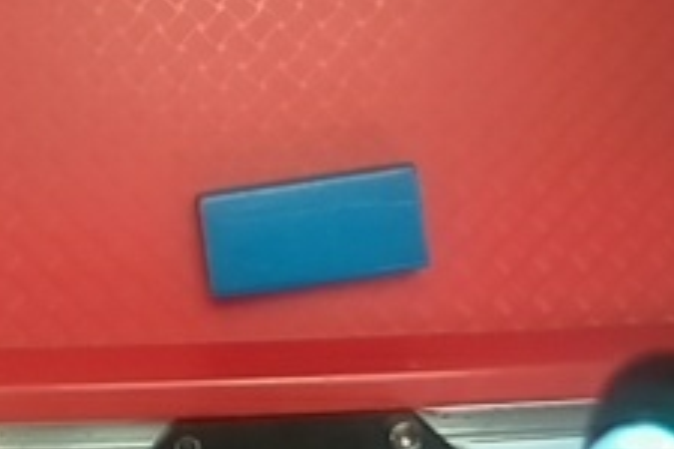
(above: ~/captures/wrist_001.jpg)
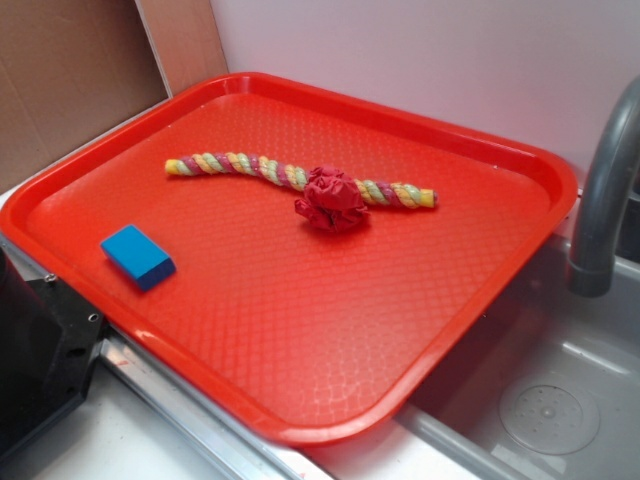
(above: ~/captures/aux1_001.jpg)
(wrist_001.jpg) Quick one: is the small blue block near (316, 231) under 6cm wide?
Yes.
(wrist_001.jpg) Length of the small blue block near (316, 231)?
About 6.2cm.
